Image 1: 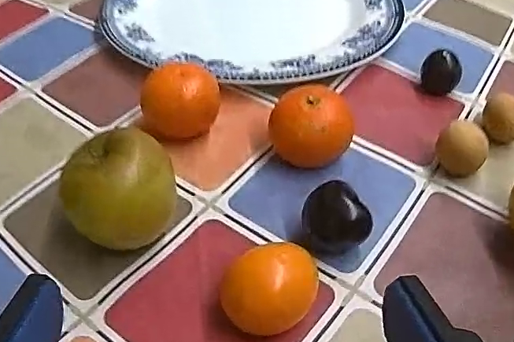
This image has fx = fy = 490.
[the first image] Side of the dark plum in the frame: right.
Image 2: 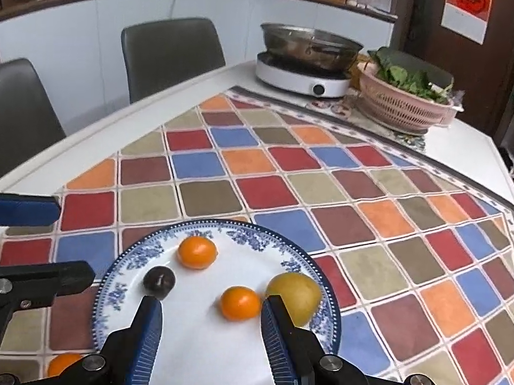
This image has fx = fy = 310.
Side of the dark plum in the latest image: left.
